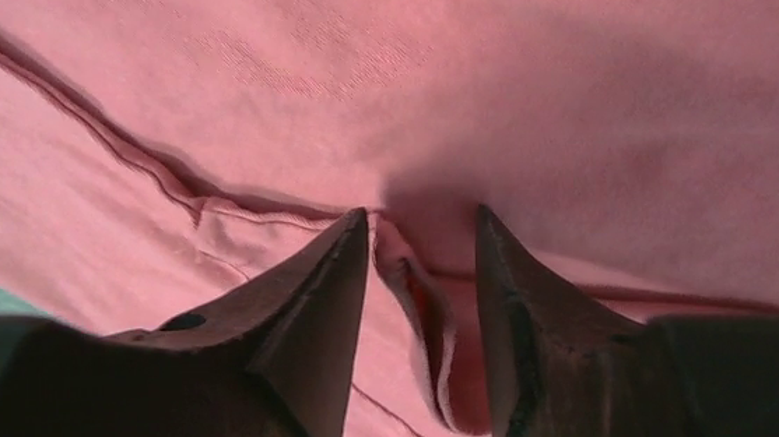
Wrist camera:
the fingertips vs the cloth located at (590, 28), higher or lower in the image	lower
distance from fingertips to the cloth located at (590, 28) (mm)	67
